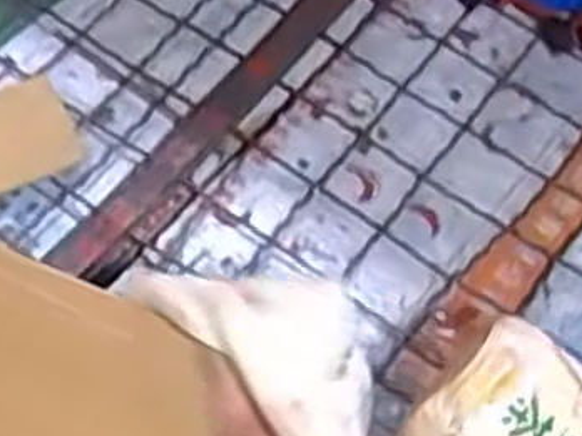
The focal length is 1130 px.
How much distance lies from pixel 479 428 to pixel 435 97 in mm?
275

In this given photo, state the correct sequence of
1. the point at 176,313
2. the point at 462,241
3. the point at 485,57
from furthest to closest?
the point at 485,57
the point at 462,241
the point at 176,313

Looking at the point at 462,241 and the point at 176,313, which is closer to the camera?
the point at 176,313

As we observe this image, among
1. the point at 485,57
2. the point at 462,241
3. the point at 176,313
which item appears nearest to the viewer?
the point at 176,313

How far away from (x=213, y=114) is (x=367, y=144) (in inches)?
3.83

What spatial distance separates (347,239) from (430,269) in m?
0.052

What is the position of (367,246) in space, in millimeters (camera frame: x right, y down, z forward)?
(45, 17, 660)

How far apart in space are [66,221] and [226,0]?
0.191 m

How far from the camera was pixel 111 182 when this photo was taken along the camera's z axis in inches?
26.96

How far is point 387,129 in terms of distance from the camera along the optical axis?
2.287ft

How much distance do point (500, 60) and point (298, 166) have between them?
0.501 ft

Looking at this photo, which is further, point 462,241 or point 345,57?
point 345,57

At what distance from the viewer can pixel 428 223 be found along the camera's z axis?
26.09 inches

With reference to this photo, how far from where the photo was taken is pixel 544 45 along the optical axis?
728mm

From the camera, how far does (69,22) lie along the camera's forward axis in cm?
75.7

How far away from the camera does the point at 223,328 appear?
504mm

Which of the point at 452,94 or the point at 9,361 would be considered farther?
the point at 452,94

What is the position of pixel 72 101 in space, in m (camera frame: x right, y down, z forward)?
(-0.135, -0.072, 0.720)

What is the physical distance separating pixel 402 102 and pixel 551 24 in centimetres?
11.1

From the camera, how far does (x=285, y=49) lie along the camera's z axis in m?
0.739

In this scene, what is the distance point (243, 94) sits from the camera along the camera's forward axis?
0.716 m

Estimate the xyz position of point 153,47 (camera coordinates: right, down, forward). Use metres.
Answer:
(-0.088, -0.109, 0.738)

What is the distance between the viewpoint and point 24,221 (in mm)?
680
